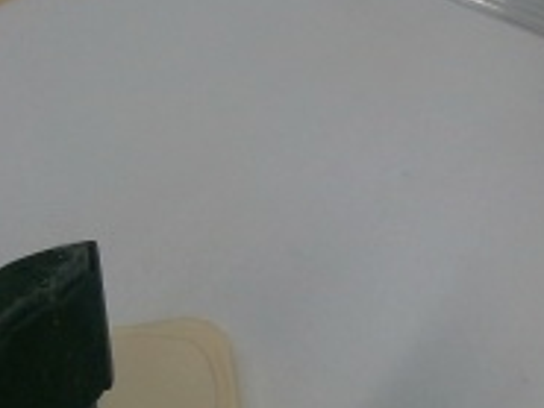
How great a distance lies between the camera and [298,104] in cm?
32.0

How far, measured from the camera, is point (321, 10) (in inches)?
14.70

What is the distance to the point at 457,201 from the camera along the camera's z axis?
275mm

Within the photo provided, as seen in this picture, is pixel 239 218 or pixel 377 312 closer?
pixel 377 312

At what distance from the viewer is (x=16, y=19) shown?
14.47 inches

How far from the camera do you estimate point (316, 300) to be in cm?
24.5

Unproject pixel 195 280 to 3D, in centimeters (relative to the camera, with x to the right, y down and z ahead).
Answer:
(-2.9, 3.0, 25.3)

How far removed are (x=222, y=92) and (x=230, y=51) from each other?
3.5 centimetres

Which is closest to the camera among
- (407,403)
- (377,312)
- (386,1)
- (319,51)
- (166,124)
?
(407,403)

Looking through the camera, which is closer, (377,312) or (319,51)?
(377,312)

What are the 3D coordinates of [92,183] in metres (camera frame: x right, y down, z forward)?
(-0.075, -0.009, 0.287)

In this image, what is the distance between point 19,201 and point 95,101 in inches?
2.60

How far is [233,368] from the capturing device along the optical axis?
22.4 centimetres

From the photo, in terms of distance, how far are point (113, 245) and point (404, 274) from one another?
11.7 centimetres

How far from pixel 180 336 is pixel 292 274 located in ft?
0.164

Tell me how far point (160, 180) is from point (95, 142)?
39 millimetres

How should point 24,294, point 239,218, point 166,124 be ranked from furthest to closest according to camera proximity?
point 166,124 → point 239,218 → point 24,294

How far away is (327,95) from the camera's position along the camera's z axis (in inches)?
12.76

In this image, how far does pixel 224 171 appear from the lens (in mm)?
291

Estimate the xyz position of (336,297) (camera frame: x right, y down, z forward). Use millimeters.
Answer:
(25, 36, 245)

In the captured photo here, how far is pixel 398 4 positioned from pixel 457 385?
0.799 ft

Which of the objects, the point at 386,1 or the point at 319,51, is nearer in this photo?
the point at 319,51

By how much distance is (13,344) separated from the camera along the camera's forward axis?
70 mm
